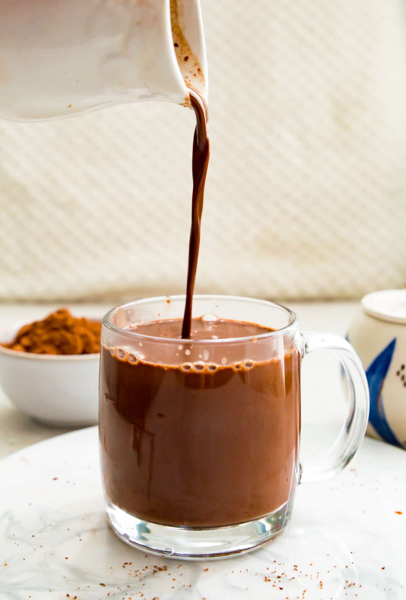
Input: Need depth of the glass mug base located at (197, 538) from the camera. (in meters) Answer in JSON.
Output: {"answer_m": 0.412}
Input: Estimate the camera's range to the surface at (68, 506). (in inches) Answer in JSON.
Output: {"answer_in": 17.9}
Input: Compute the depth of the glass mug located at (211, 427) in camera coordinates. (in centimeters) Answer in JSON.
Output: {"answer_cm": 40.5}
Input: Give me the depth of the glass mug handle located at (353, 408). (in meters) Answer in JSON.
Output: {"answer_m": 0.449}
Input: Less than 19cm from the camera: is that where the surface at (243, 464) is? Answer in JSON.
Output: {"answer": false}
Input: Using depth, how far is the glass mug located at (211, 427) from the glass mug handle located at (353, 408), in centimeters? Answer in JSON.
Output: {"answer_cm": 7.8}
